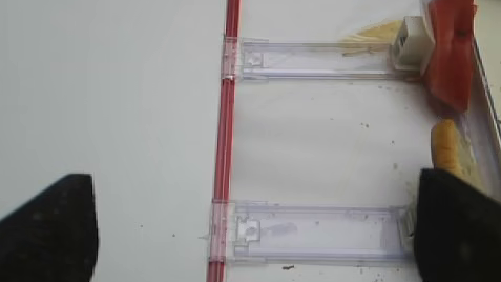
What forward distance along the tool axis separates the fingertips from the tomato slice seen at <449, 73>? 0.229 m
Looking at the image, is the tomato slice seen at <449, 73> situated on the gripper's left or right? right
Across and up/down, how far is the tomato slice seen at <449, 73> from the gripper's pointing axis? right 0.135 m, down 0.049 m
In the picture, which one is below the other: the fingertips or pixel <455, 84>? the fingertips
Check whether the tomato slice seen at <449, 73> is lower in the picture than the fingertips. no
